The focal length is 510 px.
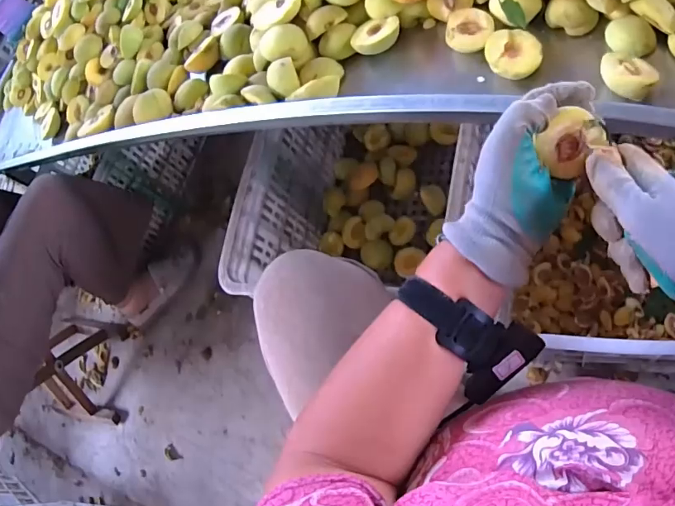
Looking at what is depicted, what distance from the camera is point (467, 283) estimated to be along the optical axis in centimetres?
34.6

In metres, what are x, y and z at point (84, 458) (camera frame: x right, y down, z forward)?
(-0.760, 0.507, 1.226)

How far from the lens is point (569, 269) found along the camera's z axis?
69.7 cm

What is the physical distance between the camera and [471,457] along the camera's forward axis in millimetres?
303

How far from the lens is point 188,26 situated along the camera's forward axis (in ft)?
2.51

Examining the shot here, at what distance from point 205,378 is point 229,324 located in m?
0.13

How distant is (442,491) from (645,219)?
21.7 cm

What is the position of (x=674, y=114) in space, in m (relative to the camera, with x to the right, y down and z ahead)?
(0.292, -0.140, 0.378)

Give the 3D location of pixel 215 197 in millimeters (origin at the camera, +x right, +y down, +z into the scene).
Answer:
(-318, -144, 1272)

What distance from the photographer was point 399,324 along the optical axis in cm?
34.7

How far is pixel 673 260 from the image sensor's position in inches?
10.83

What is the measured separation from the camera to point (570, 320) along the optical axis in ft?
2.20

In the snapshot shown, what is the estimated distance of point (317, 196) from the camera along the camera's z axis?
103.5 centimetres

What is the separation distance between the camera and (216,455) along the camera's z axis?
1.04 m
